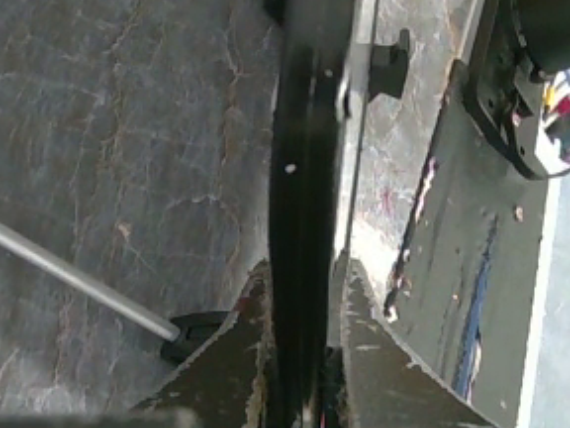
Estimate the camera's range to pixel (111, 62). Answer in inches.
Estimated at 9.8in.
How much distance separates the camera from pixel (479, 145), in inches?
Close to 17.1in.
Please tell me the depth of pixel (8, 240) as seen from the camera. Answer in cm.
Roughly 21.0cm from the viewpoint.
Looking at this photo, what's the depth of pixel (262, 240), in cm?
Maybe 28.6cm.
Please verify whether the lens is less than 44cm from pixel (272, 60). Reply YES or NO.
YES
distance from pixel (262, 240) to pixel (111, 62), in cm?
About 8.4cm, straight-line.
